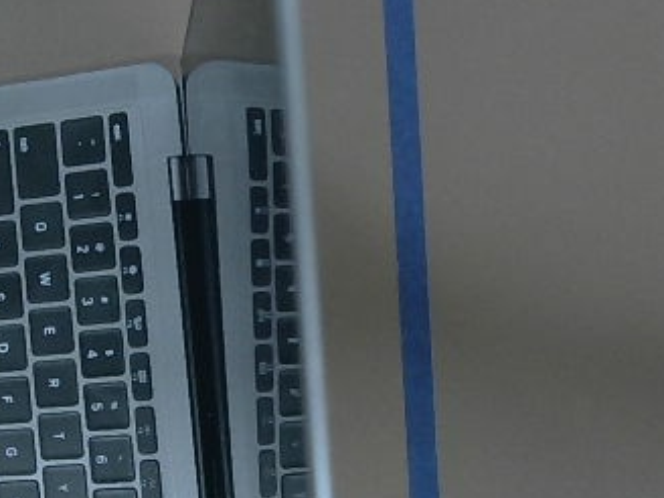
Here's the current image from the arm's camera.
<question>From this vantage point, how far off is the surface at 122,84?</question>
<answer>roughly 13.2 inches</answer>
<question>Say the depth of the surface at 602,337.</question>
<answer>roughly 12.5 inches</answer>
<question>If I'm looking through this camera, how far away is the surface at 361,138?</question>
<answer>roughly 13.0 inches</answer>
